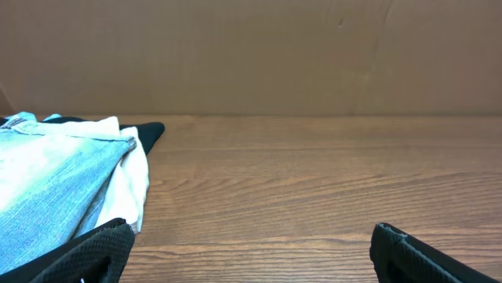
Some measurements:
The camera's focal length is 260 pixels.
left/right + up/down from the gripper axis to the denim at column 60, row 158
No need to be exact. Left: 0.24 meters; down: 0.08 meters
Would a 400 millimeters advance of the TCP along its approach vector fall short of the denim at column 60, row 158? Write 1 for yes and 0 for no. 0
